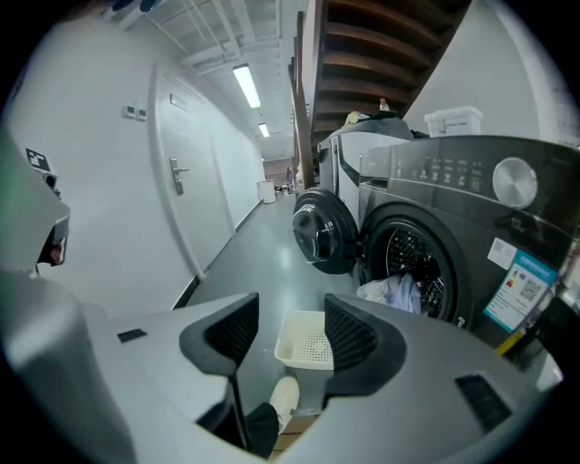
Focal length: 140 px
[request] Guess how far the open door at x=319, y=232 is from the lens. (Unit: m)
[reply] 0.594 metres
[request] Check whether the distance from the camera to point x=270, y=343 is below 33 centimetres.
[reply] no
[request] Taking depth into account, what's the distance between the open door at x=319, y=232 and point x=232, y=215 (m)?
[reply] 1.955 metres
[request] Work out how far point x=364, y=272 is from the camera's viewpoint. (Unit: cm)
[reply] 55.6 centimetres
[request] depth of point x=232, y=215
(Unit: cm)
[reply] 218.9 centimetres
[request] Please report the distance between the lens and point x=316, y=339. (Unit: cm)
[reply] 60.1 centimetres
